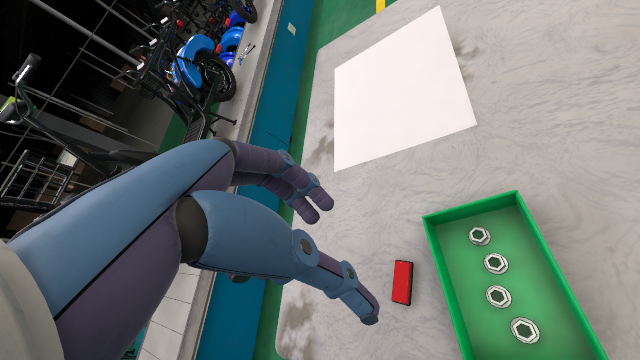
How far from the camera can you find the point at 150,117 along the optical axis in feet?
22.138

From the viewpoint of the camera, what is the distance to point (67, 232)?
0.183ft

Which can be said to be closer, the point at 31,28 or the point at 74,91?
the point at 31,28

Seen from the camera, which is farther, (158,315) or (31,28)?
(31,28)

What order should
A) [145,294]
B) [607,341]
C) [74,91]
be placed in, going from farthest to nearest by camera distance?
[74,91] → [607,341] → [145,294]

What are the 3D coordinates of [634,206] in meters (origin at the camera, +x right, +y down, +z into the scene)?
(0.323, 0.027, 0.252)

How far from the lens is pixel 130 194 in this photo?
0.230ft

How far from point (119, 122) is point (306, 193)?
14.189 m

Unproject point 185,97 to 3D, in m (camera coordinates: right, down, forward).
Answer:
(-0.932, -0.572, 1.703)

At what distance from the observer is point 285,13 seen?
236.6 centimetres

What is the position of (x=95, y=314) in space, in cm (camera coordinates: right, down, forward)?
(-4.7, 2.8, 5.2)

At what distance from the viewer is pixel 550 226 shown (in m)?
0.286

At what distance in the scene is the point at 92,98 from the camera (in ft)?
54.388

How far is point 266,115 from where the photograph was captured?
1.936 m

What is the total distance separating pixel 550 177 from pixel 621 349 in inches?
6.94

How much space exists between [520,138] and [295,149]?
5.973 feet

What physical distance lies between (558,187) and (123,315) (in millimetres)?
408

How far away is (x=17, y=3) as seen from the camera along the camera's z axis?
4462 mm

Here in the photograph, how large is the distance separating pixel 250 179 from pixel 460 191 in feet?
1.037

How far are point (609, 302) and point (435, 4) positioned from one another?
0.575 meters

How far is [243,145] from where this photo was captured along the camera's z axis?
0.141 metres

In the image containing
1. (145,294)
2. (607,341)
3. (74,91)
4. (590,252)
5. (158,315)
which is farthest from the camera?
(74,91)

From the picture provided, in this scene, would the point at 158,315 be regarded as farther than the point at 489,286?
Yes
